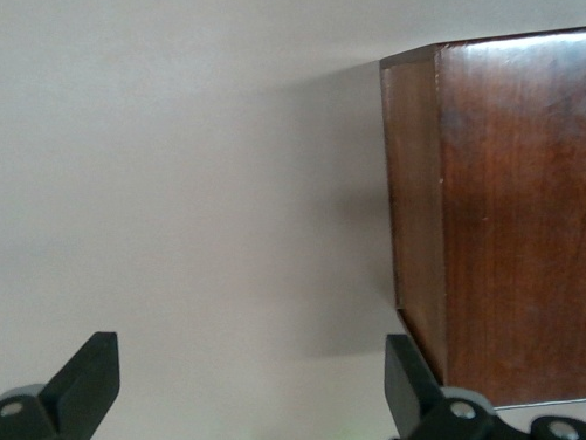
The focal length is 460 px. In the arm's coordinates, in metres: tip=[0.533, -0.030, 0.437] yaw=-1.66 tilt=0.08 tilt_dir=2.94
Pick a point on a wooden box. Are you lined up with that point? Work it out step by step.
Wooden box: pixel (518, 135)
Going straight down, the gripper lands at: (275, 176)
Offset right in the image ≈ 0.211 m
Offset up in the image ≈ 0.062 m
Image right, in the arm's axes = (cos(yaw), sin(yaw)) = (cos(-1.66), sin(-1.66)) = (-0.089, -0.996)
Image up, in the arm's axes = (-sin(yaw), cos(yaw)) = (0.996, -0.089)
Move = offset right × image right + offset up × image up = 0.211 × (-0.089, -0.996) + 0.062 × (0.996, -0.089) = (0.043, -0.216) m
New position = tip + move = (0.533, -0.030) + (0.043, -0.216) = (0.576, -0.246) m
Distance to move = √(0.043² + (-0.216)²) = 0.220 m
Lined up (within 0.02 m)? 0.220 ≥ 0.02, so no
